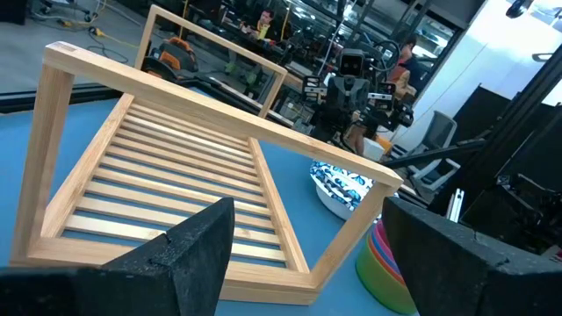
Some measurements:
- Does the green bowl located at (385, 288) lie on the left-hand or right-hand side of the gripper?
- Right
- Relative to the claw's center line in the wrist camera, how far up or down is the green bowl? Give it in meters. Round it.
- Down by 0.22 m
